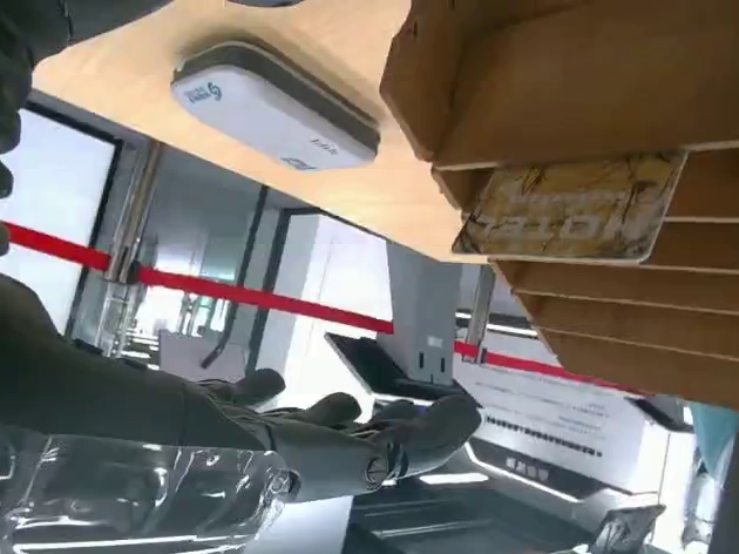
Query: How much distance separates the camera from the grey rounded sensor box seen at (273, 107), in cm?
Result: Depth: 29.7 centimeters.
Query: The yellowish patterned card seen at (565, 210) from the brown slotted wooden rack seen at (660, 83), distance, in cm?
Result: Around 3.8 centimeters, point to point.
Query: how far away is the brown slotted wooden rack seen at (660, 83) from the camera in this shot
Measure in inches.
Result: That's 4.8 inches.
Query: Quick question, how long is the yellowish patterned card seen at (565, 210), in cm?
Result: Approximately 4.8 centimeters.
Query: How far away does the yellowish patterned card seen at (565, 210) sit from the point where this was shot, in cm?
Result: Maybe 12.4 centimeters.
